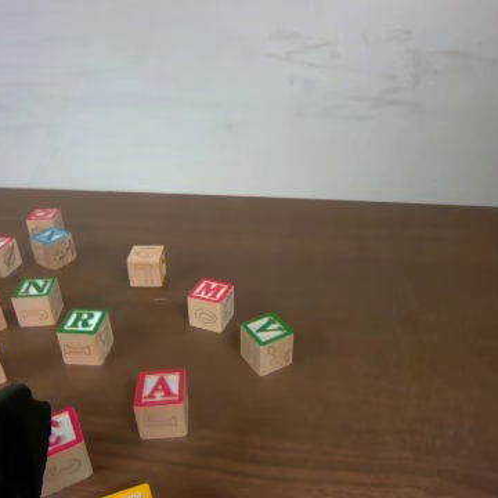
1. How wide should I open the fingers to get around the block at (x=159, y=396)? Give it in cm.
3.2
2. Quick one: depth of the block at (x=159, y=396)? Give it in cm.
27.7
